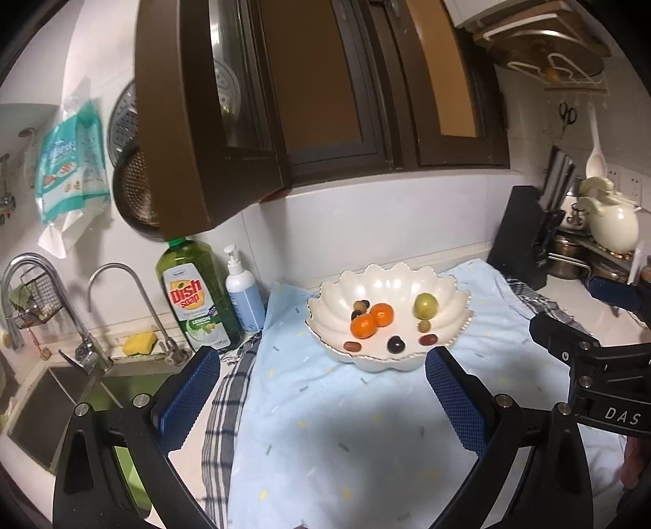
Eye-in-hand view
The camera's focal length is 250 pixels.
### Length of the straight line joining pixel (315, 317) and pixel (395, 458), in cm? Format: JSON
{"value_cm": 27.0}

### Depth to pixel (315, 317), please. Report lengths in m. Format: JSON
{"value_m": 0.436}

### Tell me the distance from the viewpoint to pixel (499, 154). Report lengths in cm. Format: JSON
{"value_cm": 54.6}

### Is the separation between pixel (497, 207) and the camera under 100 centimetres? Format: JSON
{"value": true}

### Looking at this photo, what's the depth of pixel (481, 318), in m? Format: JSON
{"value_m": 0.407}

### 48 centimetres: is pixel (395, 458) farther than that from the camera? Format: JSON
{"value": false}

